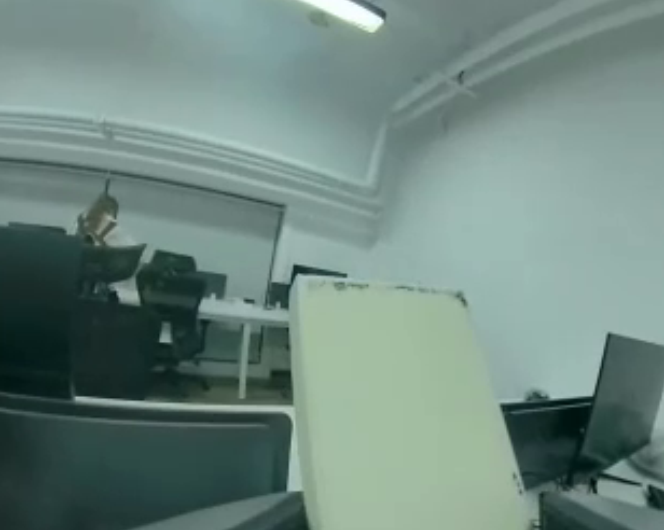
Q1. Find the distance between the point at (203, 136) and the point at (658, 173). Answer in centimetres. Round it.
A1. around 307cm

Q2. checking depth order, the point at (658, 173) or the point at (203, 171) nearer the camera?
A2. the point at (658, 173)

Q3. closer one? the point at (203, 136) / the point at (656, 270)
A3. the point at (656, 270)

Q4. In terms of depth, which comes first from the camera: the point at (244, 490) or the point at (272, 164)?
A4. the point at (244, 490)

Q5. How distant is the point at (151, 513) from the point at (244, 490), in centimetres? Round it.
A5. around 14cm

Q6. Looking at this photo, what's the depth of the point at (151, 513), in centimetres? Round it.
A6. around 37cm

